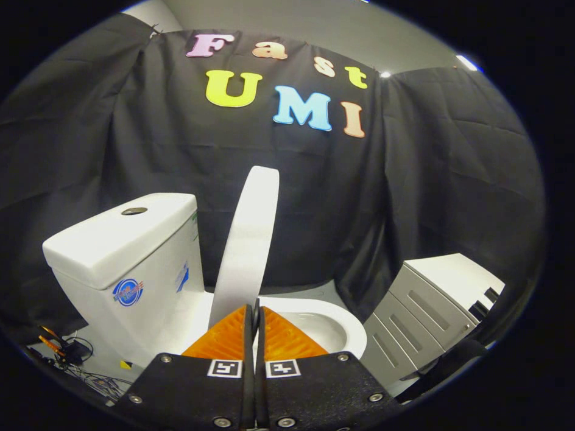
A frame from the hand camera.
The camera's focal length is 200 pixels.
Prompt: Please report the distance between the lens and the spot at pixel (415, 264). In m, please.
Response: Approx. 0.485 m

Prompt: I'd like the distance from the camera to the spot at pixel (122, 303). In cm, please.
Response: Approx. 13.9 cm

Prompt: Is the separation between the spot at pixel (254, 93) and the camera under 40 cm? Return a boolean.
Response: False

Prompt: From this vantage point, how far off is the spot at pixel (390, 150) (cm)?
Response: Approx. 109.2 cm

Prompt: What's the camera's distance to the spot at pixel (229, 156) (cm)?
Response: Approx. 92.2 cm

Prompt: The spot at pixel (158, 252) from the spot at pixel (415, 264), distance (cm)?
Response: Approx. 62.4 cm

